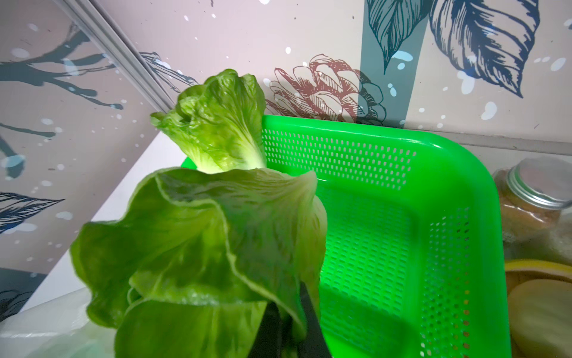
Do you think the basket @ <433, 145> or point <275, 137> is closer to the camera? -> the basket @ <433, 145>
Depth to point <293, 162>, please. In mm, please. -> 345 millimetres
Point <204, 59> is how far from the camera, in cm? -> 44.9 centimetres
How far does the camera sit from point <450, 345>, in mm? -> 167 millimetres
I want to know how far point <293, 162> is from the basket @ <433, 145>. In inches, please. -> 7.6 inches
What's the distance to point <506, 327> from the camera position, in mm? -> 140 millimetres
